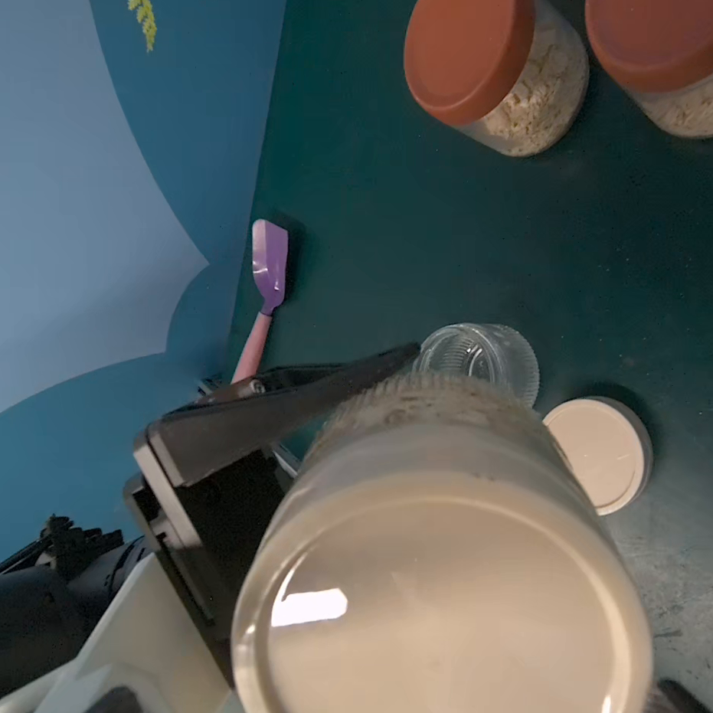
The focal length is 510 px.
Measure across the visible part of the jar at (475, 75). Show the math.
True size ~ 12.1 cm
Edges: (406, 75), (587, 75)
Apparent size = 587 - 406 = 181 px
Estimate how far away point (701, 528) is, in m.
0.34
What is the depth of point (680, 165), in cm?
32.9
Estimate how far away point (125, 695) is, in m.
0.09
